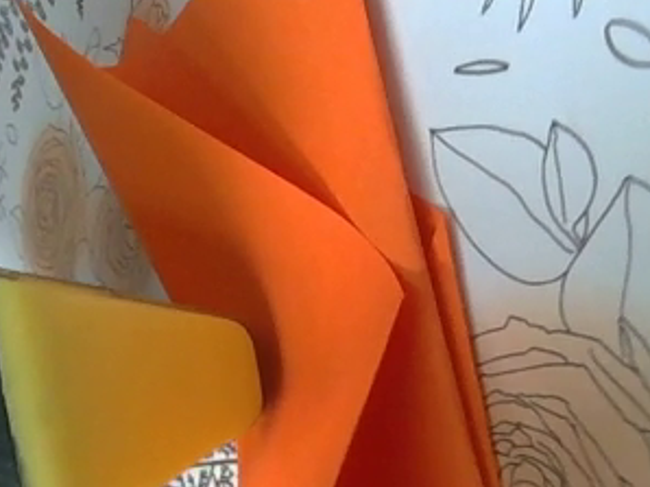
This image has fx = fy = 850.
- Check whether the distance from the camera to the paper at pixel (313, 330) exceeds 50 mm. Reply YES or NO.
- YES
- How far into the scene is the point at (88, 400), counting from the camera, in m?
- 0.101 m
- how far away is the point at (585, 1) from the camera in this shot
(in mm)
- 92 mm
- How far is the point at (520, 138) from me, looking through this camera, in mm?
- 97 mm
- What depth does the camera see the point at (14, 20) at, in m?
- 0.229 m
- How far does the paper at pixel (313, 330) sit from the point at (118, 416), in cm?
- 2.8 cm
